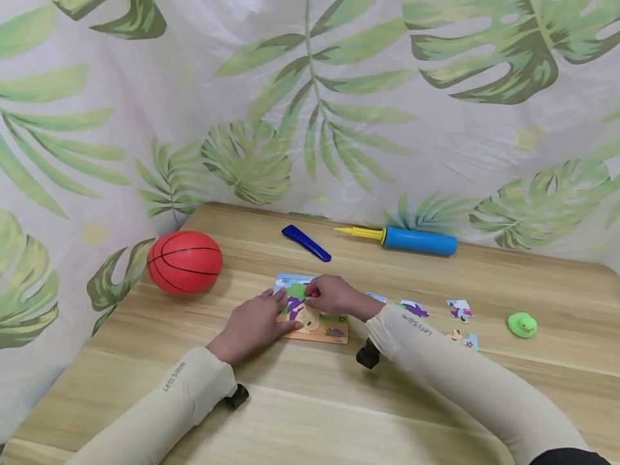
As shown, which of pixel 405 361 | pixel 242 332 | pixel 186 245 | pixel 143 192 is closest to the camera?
pixel 405 361

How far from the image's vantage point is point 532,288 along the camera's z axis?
642 millimetres

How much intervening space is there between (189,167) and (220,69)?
11.86 inches

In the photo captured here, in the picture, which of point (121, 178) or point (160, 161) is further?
point (160, 161)

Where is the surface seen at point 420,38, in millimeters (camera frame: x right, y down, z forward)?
(164, -320, 461)

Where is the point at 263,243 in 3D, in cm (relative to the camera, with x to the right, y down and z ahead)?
(-10.5, 2.7, 71.3)

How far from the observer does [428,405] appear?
0.467 metres

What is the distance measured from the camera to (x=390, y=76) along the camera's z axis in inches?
19.83

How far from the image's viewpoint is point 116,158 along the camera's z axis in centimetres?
53.9

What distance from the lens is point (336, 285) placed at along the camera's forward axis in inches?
19.97

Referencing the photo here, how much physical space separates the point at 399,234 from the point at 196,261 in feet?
1.403

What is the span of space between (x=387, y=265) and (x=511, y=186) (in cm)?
30.2

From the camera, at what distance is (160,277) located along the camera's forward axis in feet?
1.738

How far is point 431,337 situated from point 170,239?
0.440m

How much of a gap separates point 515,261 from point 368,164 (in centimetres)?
42.4

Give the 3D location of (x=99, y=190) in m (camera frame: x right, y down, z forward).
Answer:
(-0.340, -0.075, 0.516)

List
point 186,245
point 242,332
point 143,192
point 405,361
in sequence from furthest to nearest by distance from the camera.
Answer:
point 143,192 → point 186,245 → point 242,332 → point 405,361

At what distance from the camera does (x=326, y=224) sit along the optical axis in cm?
77.3

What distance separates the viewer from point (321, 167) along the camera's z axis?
657mm

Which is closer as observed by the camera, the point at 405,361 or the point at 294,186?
the point at 405,361

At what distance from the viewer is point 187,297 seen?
1.971ft

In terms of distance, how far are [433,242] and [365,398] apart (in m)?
0.390
